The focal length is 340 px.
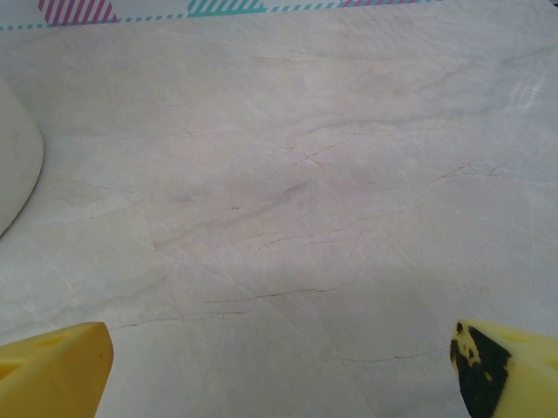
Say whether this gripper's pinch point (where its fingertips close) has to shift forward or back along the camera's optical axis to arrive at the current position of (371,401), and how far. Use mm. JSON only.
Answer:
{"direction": "forward", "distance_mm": 43}

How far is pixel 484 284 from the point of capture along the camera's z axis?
162mm

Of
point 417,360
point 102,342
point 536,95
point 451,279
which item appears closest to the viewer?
point 102,342

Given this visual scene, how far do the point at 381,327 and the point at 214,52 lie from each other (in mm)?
278

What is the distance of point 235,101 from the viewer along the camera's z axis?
26.6cm

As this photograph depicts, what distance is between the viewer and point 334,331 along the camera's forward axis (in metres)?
0.154

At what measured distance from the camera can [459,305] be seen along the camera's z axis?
0.513 feet

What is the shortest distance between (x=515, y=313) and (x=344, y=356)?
80mm

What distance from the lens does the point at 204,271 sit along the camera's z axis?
0.583 ft

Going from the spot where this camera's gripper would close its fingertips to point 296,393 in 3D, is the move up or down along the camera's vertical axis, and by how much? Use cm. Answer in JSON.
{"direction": "down", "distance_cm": 4.0}

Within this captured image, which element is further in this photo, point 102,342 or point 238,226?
point 238,226

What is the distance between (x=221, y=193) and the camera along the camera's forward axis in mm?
209

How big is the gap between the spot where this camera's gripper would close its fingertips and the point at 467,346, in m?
0.048

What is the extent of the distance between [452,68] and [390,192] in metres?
0.146

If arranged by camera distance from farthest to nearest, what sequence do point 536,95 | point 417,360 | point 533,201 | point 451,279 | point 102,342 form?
1. point 536,95
2. point 533,201
3. point 451,279
4. point 417,360
5. point 102,342

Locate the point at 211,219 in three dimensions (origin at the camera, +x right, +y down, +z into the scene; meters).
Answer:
(-0.037, 0.005, 0.198)

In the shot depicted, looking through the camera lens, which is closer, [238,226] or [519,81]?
[238,226]

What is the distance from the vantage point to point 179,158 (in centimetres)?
23.1

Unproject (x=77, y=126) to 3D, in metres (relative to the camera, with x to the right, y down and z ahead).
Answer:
(-0.153, -0.065, 0.262)

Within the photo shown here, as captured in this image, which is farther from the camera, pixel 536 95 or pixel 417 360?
pixel 536 95

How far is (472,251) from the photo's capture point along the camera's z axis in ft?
0.567

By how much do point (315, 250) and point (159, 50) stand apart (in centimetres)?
26.3

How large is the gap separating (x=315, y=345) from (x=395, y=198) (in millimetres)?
96

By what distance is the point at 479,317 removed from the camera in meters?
0.152

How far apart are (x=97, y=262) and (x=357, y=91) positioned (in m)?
0.215

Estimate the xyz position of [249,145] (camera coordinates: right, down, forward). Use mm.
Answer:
(-17, -44, 234)

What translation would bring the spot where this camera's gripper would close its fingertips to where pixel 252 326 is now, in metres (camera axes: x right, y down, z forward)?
(-0.012, 0.019, 0.065)
